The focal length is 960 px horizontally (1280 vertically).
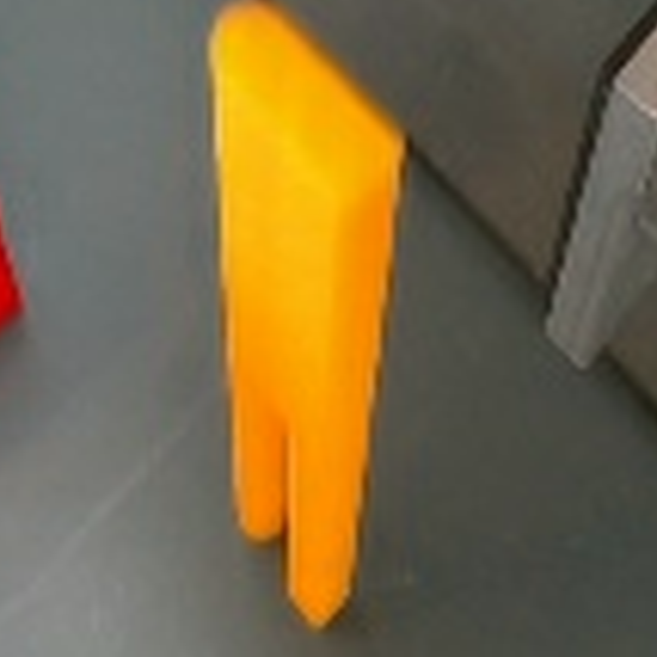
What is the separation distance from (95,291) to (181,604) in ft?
0.30

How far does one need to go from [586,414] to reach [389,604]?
8.2cm

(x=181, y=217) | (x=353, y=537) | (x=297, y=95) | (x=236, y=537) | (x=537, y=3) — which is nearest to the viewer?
(x=297, y=95)

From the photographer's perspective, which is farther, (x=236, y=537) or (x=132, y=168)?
(x=132, y=168)

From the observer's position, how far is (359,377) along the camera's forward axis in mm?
198

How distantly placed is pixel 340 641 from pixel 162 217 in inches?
5.13

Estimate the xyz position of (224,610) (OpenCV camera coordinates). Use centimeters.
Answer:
(-3.1, 6.2, 28.5)

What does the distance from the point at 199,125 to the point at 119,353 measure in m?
0.08

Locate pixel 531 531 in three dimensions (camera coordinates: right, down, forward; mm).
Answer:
(62, 46, 299)

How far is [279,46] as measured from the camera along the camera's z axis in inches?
6.71

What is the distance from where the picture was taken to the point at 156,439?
1.007 feet

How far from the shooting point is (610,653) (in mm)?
285

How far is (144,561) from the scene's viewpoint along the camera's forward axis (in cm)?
29.0

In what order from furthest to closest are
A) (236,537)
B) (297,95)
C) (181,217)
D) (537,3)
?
(181,217) → (537,3) → (236,537) → (297,95)

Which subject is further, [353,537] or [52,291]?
[52,291]

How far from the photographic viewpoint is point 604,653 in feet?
0.93

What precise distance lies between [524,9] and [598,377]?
0.10 meters

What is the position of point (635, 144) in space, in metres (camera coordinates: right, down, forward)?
(0.039, -0.018, 0.120)

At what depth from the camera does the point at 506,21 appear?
1.074 ft

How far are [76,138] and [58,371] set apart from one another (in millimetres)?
76

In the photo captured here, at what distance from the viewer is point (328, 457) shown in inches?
8.50

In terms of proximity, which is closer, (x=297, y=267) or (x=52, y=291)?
(x=297, y=267)

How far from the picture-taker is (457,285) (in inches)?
13.21
